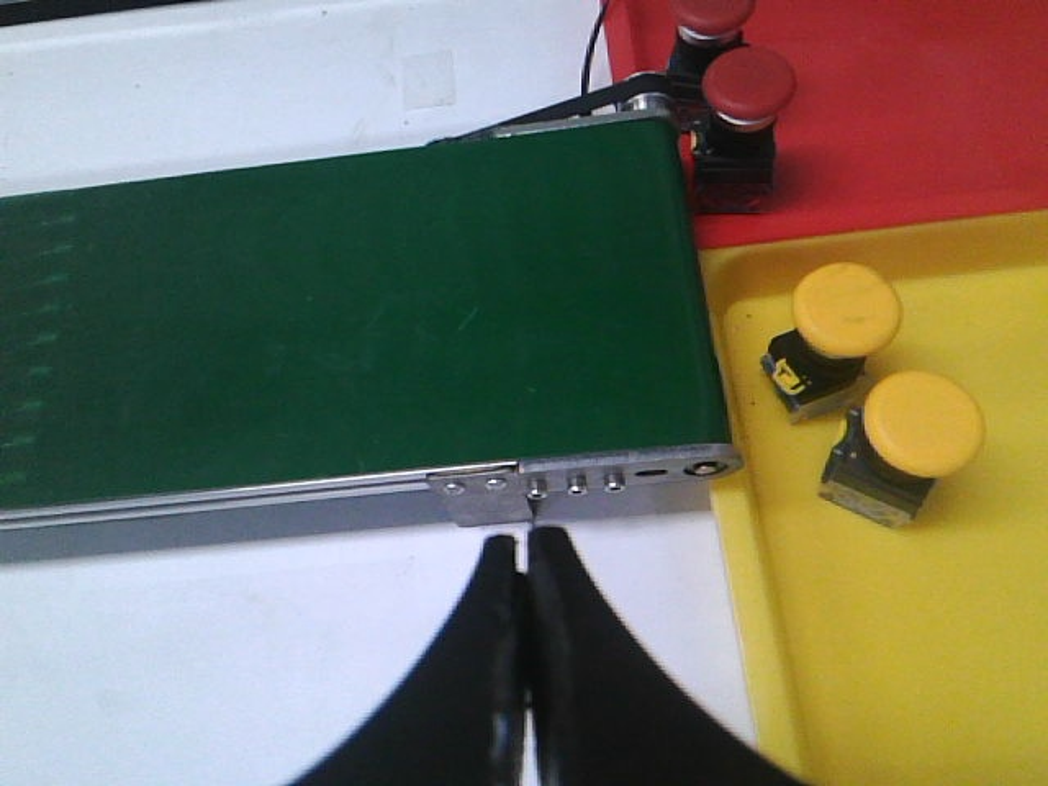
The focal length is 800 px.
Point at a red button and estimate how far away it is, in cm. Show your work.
Position in the image: (747, 82)
Edges: (703, 83), (795, 83)
Size in pixels = 795 - 703 = 92 px
Real size ≈ 3.7 cm
Distance from the camera = focal length × real size / size in pixels = 800 × 3.7 / 92 = 32.2 cm
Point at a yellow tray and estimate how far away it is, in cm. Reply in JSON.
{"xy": [896, 642], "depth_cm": 31.6}
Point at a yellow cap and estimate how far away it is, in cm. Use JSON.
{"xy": [922, 424], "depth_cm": 27.6}
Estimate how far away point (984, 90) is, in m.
0.42
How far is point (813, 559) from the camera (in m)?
0.33
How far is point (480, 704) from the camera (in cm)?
7.2
